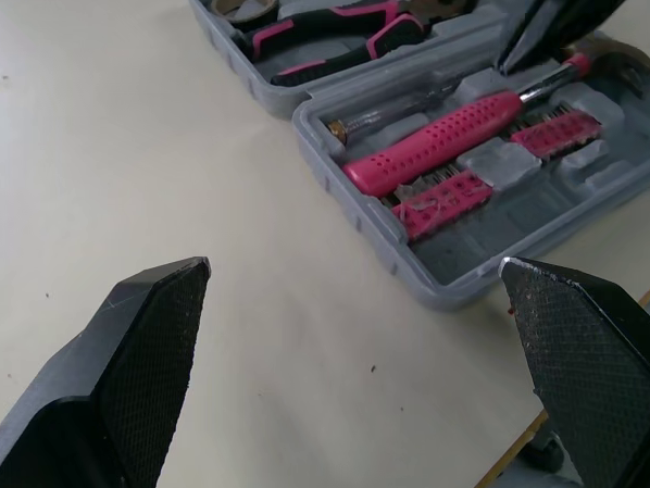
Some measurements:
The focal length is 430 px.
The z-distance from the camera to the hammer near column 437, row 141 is 19.9cm.
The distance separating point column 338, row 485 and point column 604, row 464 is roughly 9.5cm.
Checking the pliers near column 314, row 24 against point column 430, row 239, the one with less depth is point column 430, row 239.
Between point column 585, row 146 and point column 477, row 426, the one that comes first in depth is point column 477, row 426.
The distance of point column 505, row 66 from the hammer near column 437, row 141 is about 6.8cm.
